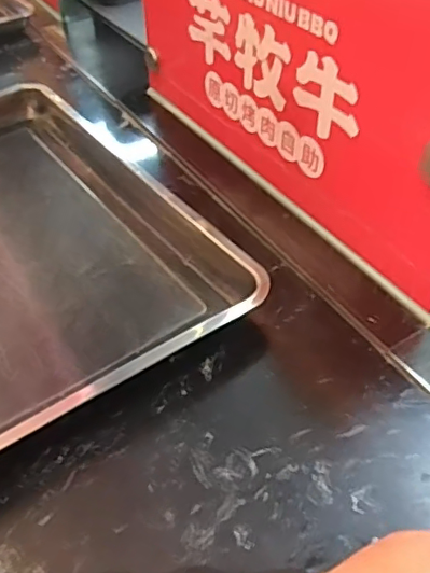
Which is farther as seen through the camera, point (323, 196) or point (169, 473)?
point (323, 196)

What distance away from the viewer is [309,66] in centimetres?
60.1

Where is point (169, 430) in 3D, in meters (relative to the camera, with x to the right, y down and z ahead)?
(-0.040, 0.125, 0.535)

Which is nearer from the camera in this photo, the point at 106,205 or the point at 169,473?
the point at 169,473

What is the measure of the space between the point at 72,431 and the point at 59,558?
105 mm

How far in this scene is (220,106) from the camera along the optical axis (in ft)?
2.586

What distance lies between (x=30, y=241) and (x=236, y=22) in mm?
354

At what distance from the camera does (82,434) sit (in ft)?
1.726

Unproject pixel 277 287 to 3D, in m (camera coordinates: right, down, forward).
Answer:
(0.067, -0.001, 0.657)

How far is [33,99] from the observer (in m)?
0.873

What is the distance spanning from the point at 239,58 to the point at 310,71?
0.129 m

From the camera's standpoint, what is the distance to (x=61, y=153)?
0.829m

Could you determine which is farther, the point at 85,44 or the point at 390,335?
the point at 85,44

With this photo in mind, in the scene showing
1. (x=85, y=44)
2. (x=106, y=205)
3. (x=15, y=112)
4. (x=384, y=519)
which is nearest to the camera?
(x=384, y=519)

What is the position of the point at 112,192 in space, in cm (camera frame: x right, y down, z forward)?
(-13.4, -12.4, 76.8)

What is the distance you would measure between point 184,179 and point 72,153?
0.170 metres

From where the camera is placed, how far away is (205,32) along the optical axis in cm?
73.5

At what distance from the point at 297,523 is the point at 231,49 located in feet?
1.705

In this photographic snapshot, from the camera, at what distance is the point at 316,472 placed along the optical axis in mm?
507

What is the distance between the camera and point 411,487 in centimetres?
49.6

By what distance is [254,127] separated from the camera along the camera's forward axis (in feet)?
2.430

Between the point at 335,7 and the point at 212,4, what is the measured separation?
211 mm

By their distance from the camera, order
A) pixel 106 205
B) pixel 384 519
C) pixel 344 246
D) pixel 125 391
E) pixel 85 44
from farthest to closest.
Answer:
pixel 85 44 > pixel 106 205 > pixel 344 246 > pixel 125 391 > pixel 384 519
